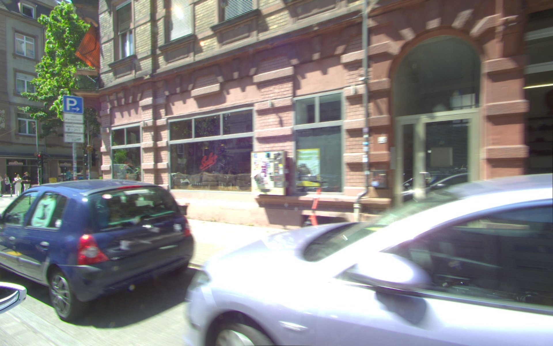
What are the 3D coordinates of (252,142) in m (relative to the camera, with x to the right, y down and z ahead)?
(-0.65, -0.91, 7.51)

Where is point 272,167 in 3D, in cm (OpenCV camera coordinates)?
(-10, -25, 688)

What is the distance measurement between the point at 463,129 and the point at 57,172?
34.8 m

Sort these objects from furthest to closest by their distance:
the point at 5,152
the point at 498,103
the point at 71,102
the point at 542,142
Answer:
the point at 5,152
the point at 542,142
the point at 71,102
the point at 498,103

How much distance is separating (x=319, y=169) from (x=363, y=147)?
3.71 feet

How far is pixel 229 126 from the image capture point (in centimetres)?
1401

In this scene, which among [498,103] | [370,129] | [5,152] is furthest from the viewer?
[5,152]

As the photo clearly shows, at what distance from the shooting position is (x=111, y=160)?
11212 mm

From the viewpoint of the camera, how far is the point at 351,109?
19.4 feet

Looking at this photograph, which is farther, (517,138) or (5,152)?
(5,152)

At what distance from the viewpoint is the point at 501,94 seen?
15.5 ft

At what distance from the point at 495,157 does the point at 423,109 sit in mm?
8446

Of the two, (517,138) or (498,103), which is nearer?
(498,103)

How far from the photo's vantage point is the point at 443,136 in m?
14.8

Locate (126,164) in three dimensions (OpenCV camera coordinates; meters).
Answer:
(-5.91, -0.52, 11.15)

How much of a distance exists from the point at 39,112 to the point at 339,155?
26744mm

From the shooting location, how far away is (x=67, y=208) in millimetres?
3222

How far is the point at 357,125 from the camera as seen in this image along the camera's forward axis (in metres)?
5.85

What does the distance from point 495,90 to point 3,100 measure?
115 feet

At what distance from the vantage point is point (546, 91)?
28.0 feet

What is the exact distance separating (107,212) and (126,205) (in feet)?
1.00

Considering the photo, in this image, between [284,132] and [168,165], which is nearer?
[284,132]

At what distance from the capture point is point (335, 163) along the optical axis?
20.5 ft
